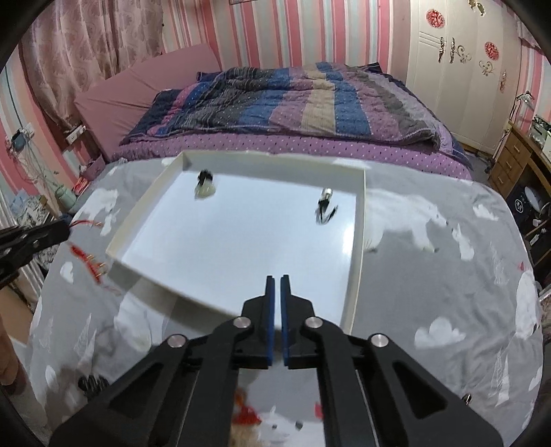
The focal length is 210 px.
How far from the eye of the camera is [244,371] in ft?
0.575

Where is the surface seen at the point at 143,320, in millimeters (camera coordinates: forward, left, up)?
(209, 166, -119)

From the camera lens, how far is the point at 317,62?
6.319 ft

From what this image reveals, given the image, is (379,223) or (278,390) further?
(379,223)

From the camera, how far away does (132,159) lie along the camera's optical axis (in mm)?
1071

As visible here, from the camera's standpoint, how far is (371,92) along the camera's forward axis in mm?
1163

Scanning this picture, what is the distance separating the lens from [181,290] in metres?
0.234

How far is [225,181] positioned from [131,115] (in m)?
1.526

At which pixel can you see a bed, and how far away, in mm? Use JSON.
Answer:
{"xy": [310, 103], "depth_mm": 1043}

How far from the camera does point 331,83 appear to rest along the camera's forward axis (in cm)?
127.8

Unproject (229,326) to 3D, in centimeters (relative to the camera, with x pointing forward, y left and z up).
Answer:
(7.2, 1.7, -3.8)

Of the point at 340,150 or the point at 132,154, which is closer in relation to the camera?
the point at 340,150

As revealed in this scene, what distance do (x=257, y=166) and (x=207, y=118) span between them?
3.092 feet

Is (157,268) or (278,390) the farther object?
(157,268)

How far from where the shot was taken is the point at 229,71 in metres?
1.425

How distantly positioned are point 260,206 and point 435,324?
284mm

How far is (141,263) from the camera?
0.850 feet

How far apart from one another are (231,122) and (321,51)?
1.920 metres
